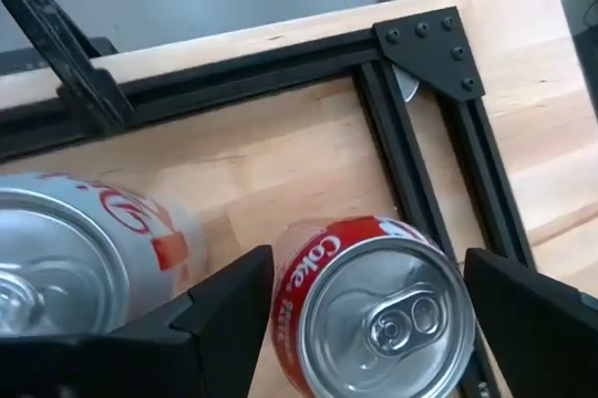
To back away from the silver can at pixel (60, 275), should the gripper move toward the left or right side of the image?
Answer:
right
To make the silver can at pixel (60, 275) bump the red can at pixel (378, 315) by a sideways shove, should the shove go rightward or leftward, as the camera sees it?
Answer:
rightward
